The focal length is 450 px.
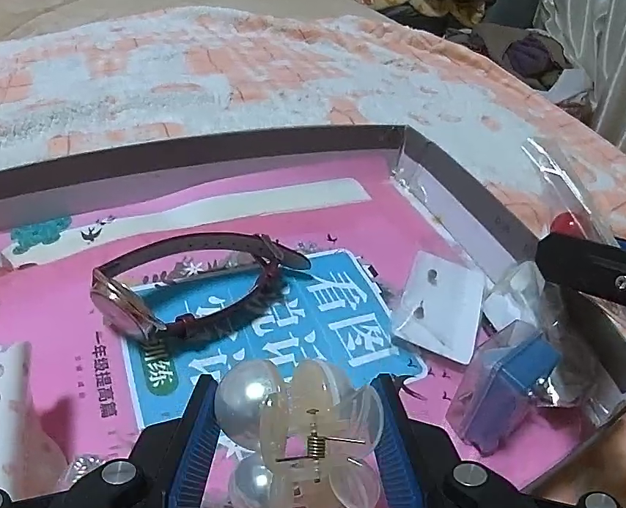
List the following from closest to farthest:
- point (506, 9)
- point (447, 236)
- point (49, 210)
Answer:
point (49, 210) < point (447, 236) < point (506, 9)

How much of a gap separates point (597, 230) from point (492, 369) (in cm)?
6.9

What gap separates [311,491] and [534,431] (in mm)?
131

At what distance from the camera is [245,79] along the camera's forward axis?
16.87 inches

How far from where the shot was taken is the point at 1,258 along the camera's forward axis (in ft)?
0.658

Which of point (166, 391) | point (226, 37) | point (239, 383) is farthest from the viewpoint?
point (226, 37)

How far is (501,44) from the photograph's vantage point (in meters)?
1.348

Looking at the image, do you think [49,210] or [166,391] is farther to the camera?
[49,210]

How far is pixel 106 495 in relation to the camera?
0.214 ft

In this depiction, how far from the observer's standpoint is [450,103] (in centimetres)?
46.2

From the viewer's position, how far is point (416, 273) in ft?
0.725

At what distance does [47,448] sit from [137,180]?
0.525ft

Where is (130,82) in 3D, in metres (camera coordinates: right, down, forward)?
(-0.176, -0.171, 0.395)

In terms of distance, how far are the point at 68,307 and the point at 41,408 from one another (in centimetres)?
5.3

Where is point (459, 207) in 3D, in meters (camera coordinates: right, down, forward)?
(0.091, -0.029, 0.270)

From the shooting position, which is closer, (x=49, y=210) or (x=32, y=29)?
(x=49, y=210)

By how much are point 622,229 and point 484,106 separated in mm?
220

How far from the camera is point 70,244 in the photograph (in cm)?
21.6

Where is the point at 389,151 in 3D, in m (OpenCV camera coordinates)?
(0.053, -0.071, 0.305)

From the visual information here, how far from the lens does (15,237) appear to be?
21.2cm

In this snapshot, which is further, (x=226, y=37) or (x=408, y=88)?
(x=226, y=37)

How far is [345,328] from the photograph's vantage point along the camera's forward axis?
20.1cm

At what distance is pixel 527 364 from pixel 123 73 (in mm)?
441
